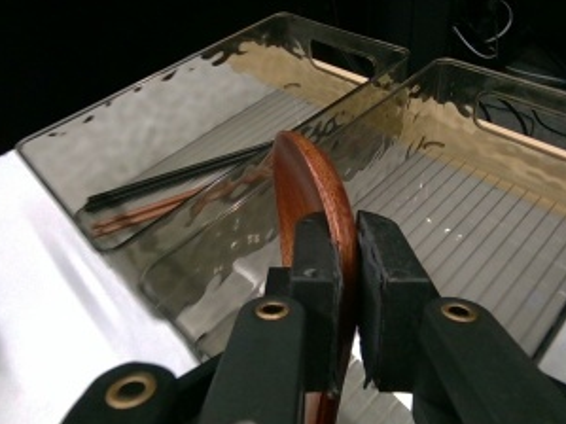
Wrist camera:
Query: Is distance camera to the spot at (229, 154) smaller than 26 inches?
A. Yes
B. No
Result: A
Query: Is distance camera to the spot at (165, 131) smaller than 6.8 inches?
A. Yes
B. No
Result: B
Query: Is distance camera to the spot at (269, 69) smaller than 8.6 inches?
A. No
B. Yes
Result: A
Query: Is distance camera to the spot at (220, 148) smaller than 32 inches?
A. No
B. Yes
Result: B
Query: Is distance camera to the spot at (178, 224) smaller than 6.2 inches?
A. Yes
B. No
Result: B
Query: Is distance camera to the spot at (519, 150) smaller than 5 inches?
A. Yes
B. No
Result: B
